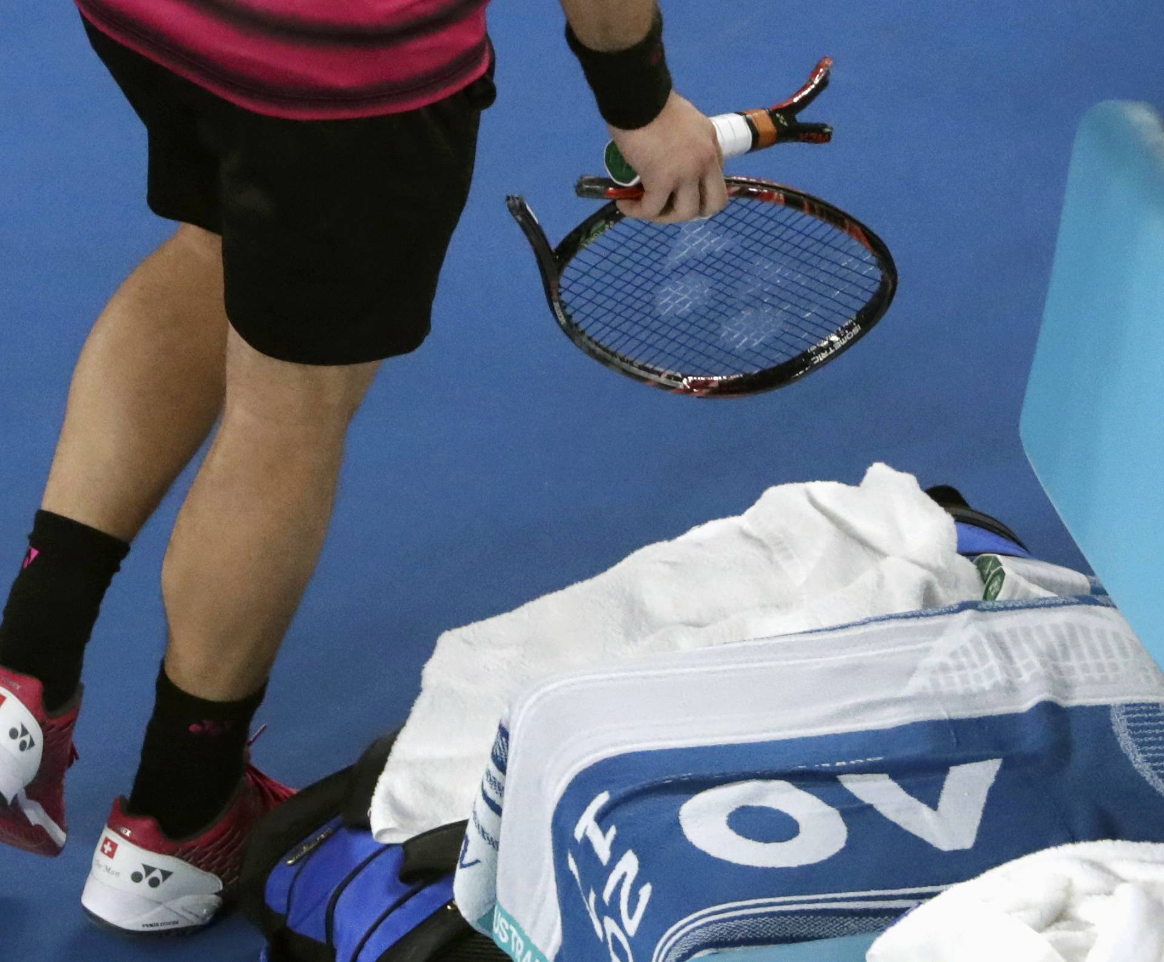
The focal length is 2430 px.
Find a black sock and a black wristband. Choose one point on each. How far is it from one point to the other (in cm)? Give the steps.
Black sock: pixel (191, 758), depth ≈ 221.9 cm
Black wristband: pixel (627, 78), depth ≈ 209.8 cm
Gap across the image ≈ 71.8 cm
Depth gap = 221.9 - 209.8 = 12.1 cm
Distance = √(gap across the image² + depth gap²) = √(71.8² + 12.1²) = 72.8 cm
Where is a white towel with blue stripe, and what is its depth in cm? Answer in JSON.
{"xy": [674, 610], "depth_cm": 239.4}
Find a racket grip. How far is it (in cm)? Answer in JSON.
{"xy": [725, 136], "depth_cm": 216.4}
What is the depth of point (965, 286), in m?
3.180
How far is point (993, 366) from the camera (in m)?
3.042
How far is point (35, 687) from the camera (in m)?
2.186
